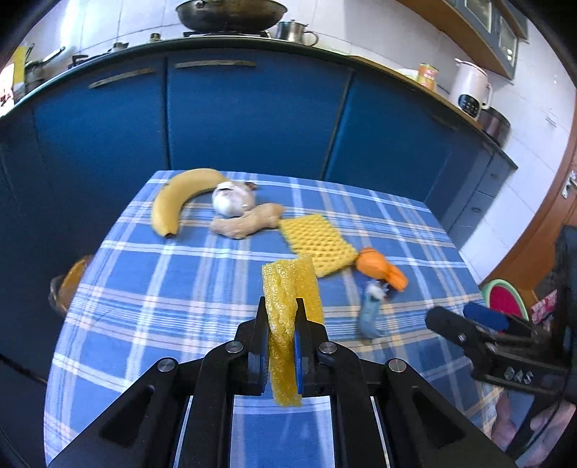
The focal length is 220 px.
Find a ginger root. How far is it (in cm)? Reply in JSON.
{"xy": [245, 223], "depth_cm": 24.9}
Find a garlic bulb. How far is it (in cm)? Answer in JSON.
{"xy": [230, 201], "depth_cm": 25.9}
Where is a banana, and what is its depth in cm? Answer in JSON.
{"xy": [173, 201], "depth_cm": 24.6}
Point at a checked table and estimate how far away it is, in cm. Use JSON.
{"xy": [144, 288], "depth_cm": 18.5}
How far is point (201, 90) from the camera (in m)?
0.33
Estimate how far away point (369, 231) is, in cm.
30.1
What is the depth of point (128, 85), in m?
0.27
